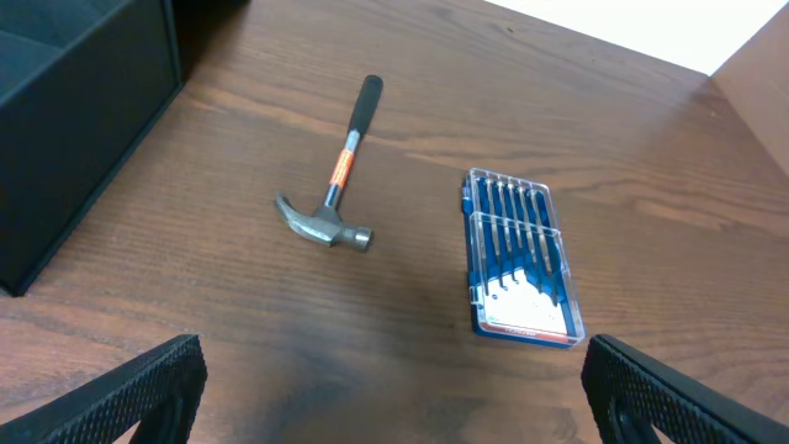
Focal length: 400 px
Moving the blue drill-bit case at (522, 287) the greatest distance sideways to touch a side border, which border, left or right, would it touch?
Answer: left
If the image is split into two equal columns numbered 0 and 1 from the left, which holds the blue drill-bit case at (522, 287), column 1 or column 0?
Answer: column 1
